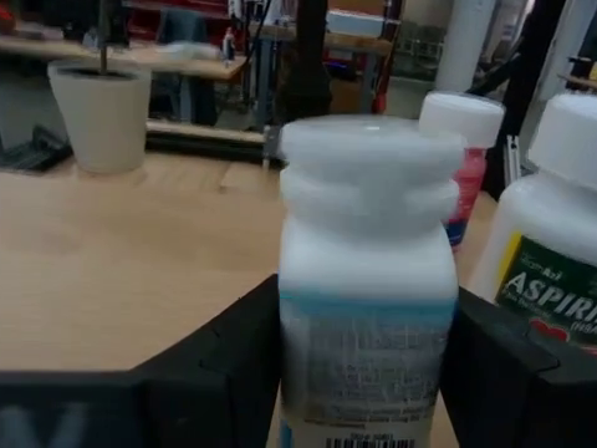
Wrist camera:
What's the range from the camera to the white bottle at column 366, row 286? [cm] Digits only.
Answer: 7.4
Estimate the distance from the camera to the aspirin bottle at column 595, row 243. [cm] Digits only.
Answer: 10.1
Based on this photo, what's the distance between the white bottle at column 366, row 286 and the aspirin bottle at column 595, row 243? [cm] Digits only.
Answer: 7.1
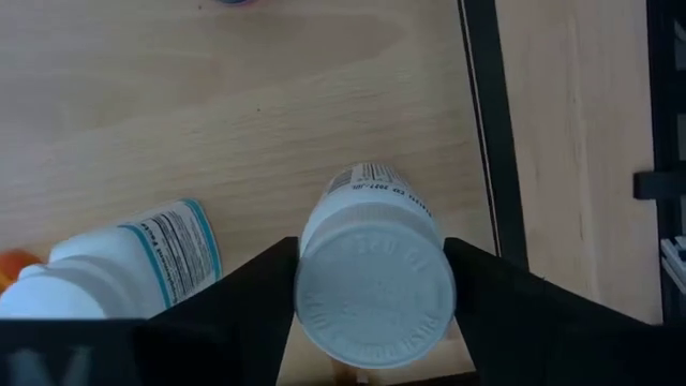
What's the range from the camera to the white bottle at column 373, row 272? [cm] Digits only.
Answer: 8.9
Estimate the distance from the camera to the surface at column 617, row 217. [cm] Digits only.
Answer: 32.7
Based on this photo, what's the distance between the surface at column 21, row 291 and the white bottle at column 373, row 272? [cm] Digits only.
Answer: 11.1
